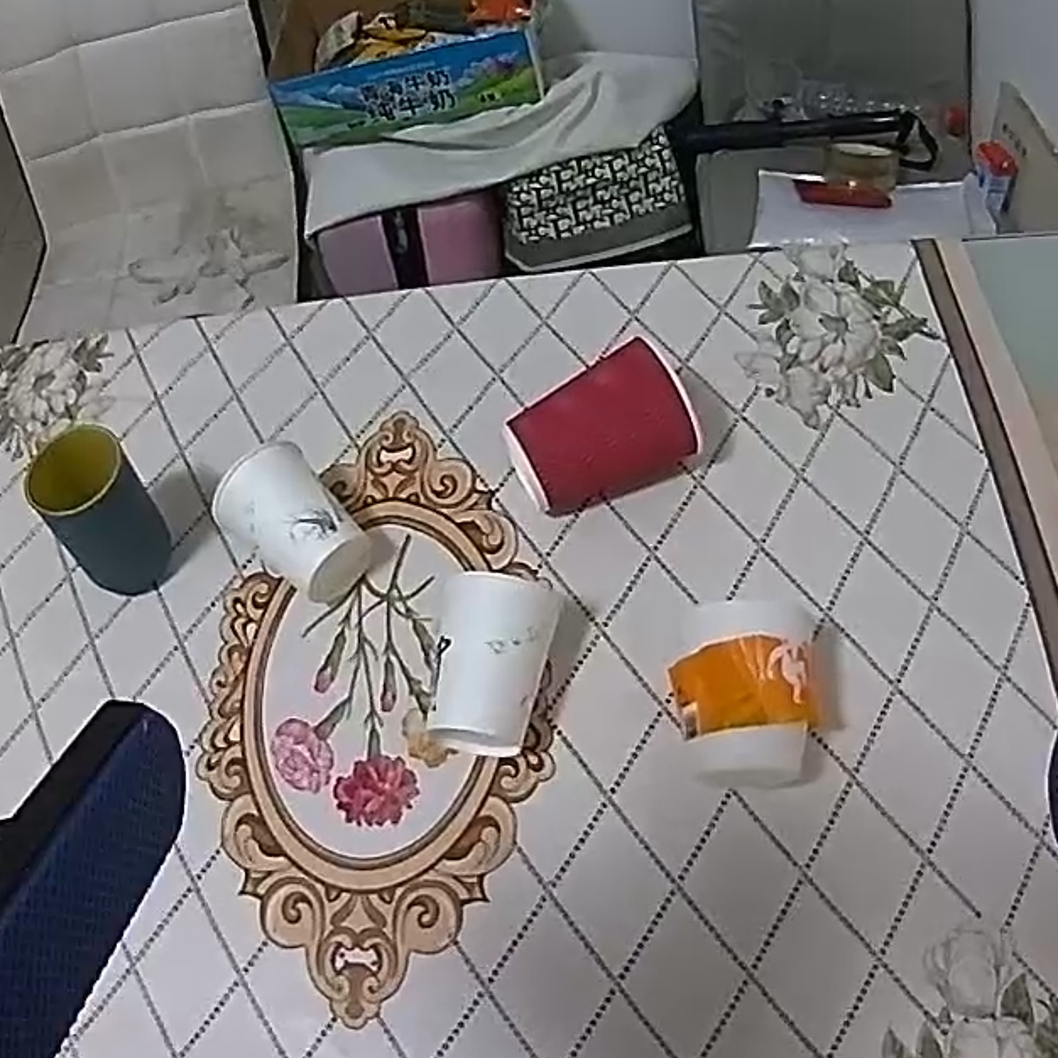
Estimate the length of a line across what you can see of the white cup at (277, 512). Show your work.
Actual size: about 10.4 cm
Edges: (236, 462), (344, 595)
Size in the image = sqrt((344 - 236)^2 + (595 - 462)^2) = 171 px
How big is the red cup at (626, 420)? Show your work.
Actual size: about 11.2 cm
Edges: (528, 484), (683, 384)
Size in the image = sqrt((683 - 528)^2 + (484 - 384)^2) = 184 px
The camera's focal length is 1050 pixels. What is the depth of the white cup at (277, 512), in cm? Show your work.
Depth = focal length * actual size / size in the image = 1050 * 10.4 / 171 = 63.9 cm
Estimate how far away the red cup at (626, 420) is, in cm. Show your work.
Depth = focal length * actual size / size in the image = 1050 * 11.2 / 184 = 63.9 cm
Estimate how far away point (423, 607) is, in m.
0.623
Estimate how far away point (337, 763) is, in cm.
55.7
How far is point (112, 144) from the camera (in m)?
1.288
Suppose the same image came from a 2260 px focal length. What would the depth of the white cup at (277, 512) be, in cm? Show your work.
Depth = focal length * actual size / size in the image = 2260 * 10.4 / 171 = 137.5 cm
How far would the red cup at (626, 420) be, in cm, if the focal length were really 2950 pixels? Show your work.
Depth = focal length * actual size / size in the image = 2950 * 11.2 / 184 = 179.6 cm
